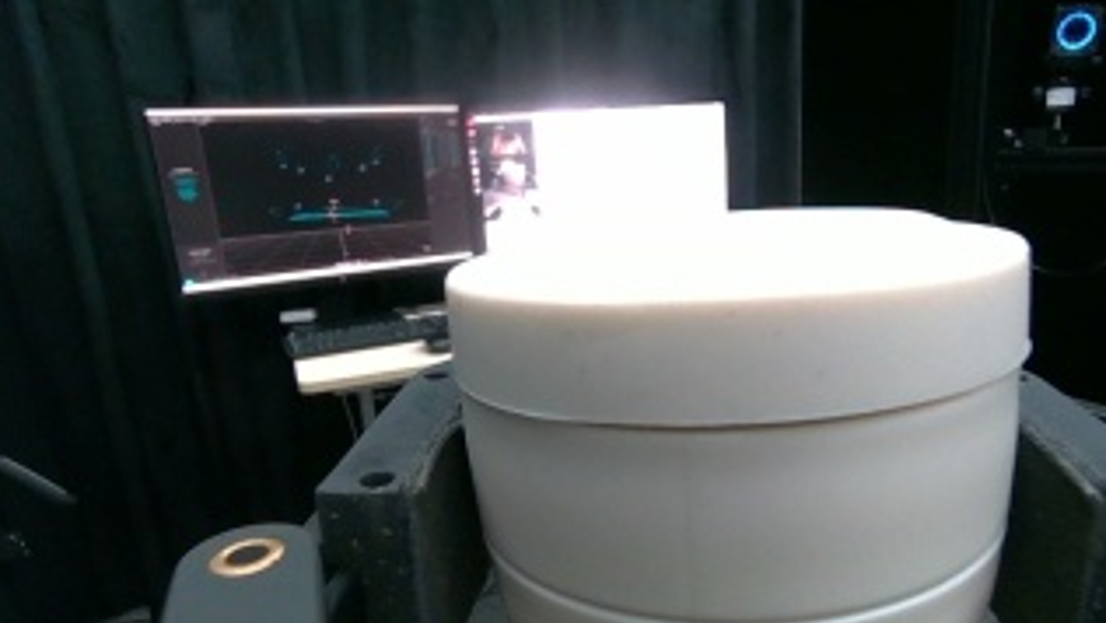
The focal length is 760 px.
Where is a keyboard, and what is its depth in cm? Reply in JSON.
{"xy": [316, 337], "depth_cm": 149.1}
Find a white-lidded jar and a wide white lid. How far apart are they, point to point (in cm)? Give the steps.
White-lidded jar: pixel (736, 372), depth ≈ 5.7 cm
Wide white lid: pixel (782, 316), depth ≈ 5.6 cm
Gap in the image plane ≈ 0.5 cm
Depth gap = 5.7 - 5.6 = 0.1 cm
Straight-line distance = √(gap in the image plane² + depth gap²) = √(0.5² + 0.1²) = 0.5 cm
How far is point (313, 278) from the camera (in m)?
1.57
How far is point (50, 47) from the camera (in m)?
1.46
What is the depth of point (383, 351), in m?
1.40
